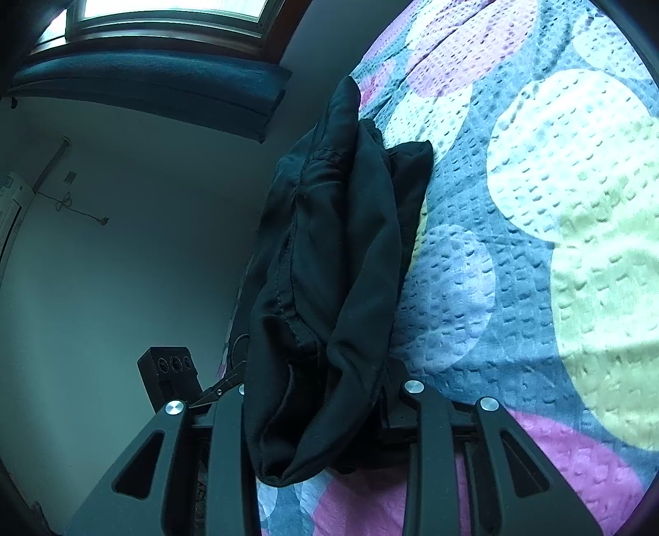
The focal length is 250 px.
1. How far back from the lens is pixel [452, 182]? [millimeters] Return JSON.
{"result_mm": 134}
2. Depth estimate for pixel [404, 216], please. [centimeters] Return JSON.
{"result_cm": 16}
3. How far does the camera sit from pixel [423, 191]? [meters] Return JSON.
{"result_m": 0.16}
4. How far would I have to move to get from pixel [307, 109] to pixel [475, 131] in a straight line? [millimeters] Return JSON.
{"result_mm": 781}
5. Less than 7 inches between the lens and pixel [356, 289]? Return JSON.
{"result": true}
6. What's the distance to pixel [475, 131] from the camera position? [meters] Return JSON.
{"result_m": 0.12}
